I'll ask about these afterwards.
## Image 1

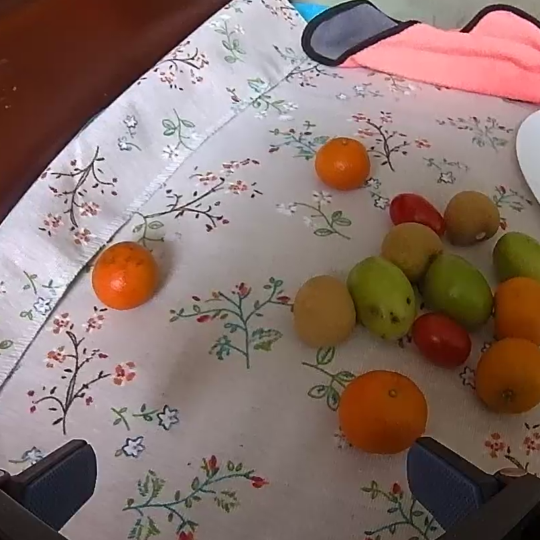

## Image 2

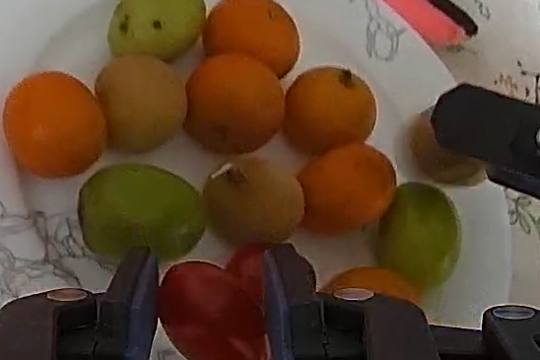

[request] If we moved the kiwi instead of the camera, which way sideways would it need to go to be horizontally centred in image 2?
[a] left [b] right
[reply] [b] right
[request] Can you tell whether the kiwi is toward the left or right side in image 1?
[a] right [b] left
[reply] [a] right
